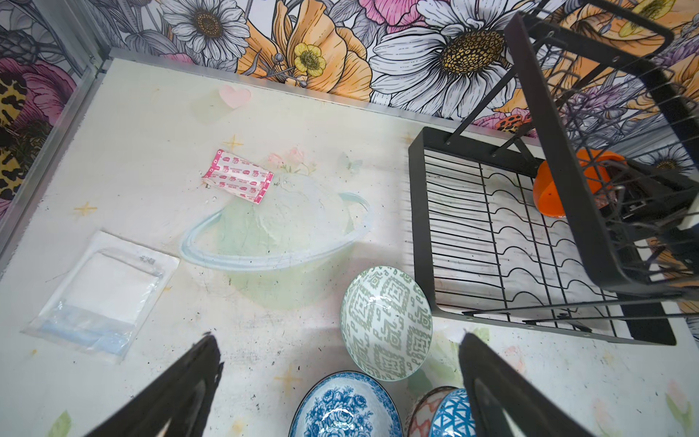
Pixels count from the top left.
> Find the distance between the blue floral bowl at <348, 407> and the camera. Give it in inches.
11.4 inches
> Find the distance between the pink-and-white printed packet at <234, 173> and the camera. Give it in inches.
14.6 inches
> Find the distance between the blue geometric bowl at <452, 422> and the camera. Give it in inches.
9.4 inches
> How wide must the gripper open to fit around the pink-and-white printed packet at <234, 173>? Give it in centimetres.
5.3 centimetres
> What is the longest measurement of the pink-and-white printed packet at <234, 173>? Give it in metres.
0.089 metres
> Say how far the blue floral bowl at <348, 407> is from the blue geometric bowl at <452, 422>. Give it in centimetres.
11.5 centimetres
